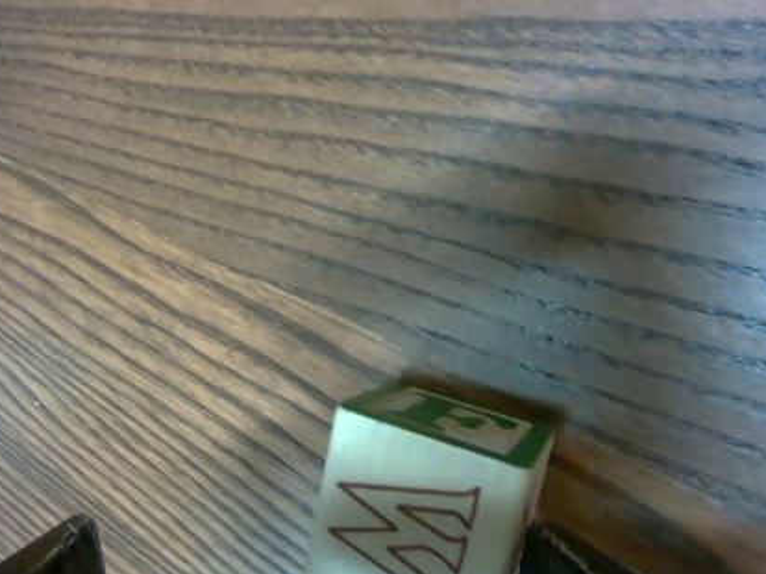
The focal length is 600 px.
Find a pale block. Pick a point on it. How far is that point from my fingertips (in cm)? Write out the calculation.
Where the fingertips would meet: at (306, 551), depth ~ 9.5 cm
Pale block: at (437, 461), depth ~ 8.5 cm
Forward = object depth - fingertip depth = 8.5 - 9.5 = -1.0 cm
Right of the fingertips ~ 1.9 cm
Down from the fingertips ~ -1.6 cm
Distance = sqrt(forward**2 + right**2 + down**2) = sqrt((-1.0)**2 + 1.9**2 + (-1.6)**2) = 2.7 cm
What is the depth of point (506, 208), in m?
0.11
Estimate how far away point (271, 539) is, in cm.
13.3
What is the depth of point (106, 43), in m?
0.15
